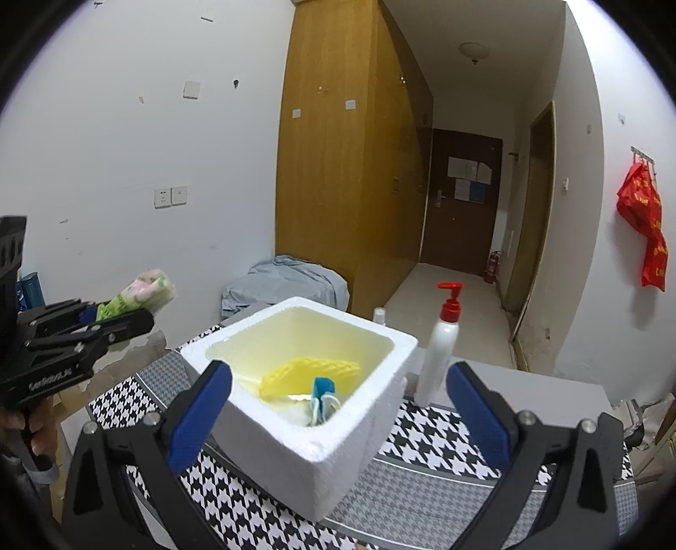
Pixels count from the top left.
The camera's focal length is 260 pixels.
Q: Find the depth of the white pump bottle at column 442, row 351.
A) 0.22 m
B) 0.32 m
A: B) 0.32 m
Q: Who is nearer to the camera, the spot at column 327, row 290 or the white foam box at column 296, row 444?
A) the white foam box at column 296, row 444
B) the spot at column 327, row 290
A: A) the white foam box at column 296, row 444
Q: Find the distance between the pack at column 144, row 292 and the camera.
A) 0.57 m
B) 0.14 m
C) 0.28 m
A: B) 0.14 m
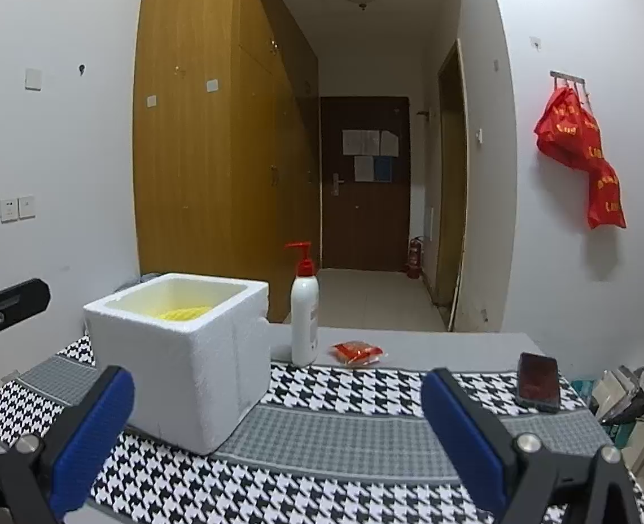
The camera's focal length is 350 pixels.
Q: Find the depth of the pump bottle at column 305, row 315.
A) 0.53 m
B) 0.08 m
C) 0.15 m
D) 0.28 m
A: A) 0.53 m
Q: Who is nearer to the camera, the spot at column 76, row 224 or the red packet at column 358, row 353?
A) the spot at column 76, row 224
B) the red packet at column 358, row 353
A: B) the red packet at column 358, row 353
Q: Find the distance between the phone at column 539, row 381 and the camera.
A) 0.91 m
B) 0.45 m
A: B) 0.45 m
